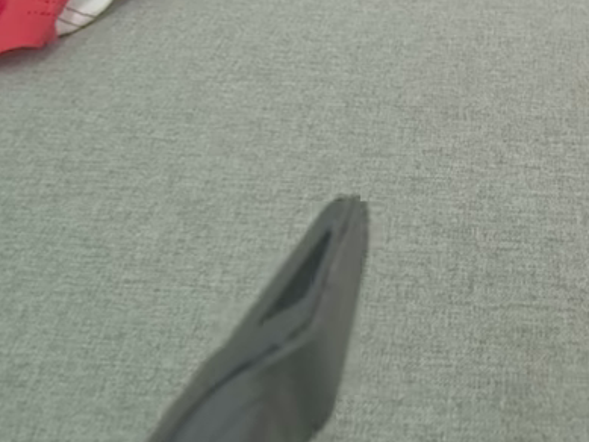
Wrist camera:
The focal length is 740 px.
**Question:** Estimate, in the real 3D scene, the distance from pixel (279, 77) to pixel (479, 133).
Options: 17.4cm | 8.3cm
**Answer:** 8.3cm

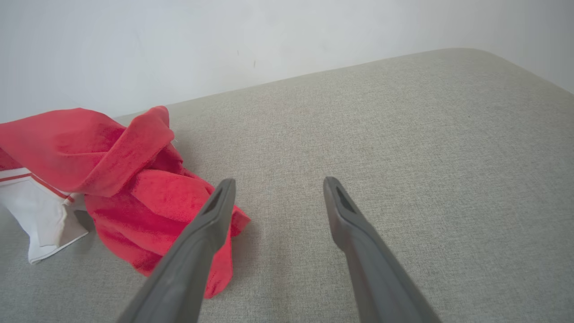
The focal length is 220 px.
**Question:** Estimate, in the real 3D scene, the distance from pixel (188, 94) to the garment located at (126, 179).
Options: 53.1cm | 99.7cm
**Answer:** 53.1cm

